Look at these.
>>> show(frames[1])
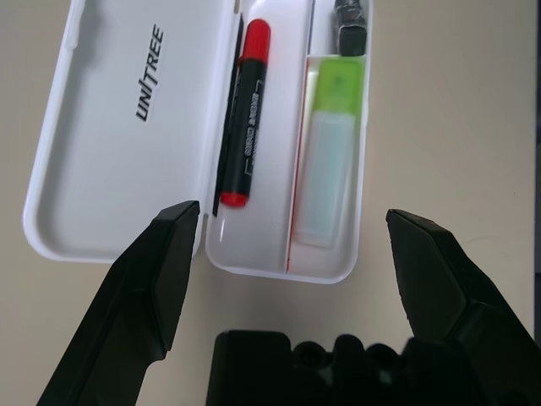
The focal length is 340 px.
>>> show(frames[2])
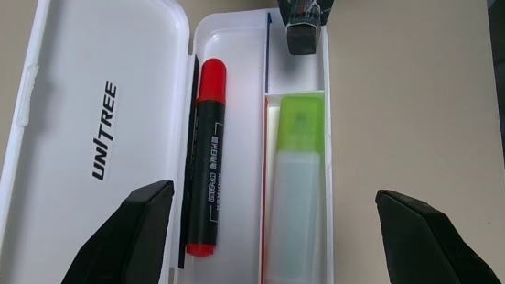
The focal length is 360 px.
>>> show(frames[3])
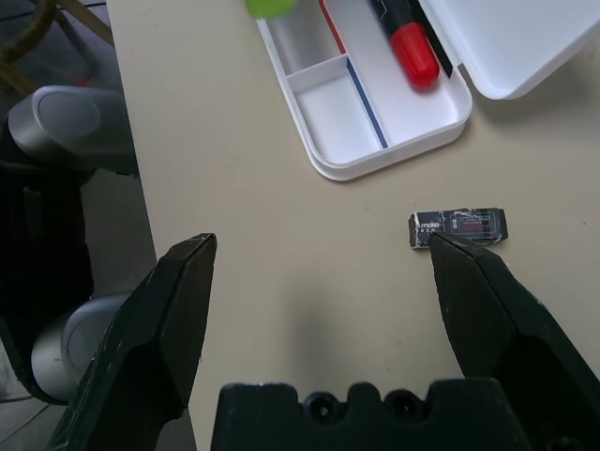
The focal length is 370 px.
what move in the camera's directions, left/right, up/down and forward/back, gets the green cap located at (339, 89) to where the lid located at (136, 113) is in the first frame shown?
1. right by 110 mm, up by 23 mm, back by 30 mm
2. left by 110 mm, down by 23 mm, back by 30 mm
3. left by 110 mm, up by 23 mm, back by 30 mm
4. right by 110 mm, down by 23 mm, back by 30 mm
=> 2.
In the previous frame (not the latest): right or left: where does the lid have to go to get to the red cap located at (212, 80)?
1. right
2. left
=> 1.
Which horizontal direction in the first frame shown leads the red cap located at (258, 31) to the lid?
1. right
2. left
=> 2.
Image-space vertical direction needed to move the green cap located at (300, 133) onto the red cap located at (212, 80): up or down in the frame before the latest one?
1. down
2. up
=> 2.
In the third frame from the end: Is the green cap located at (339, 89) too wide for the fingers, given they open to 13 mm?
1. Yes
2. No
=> 1.
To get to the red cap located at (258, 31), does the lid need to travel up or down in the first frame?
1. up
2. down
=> 1.
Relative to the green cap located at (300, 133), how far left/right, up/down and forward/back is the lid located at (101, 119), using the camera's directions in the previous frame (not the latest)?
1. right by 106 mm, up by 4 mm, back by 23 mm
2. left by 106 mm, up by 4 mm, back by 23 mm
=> 2.
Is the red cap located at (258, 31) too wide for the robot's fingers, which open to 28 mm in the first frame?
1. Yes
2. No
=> 2.
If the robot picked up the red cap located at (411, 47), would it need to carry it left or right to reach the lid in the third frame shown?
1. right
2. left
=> 1.
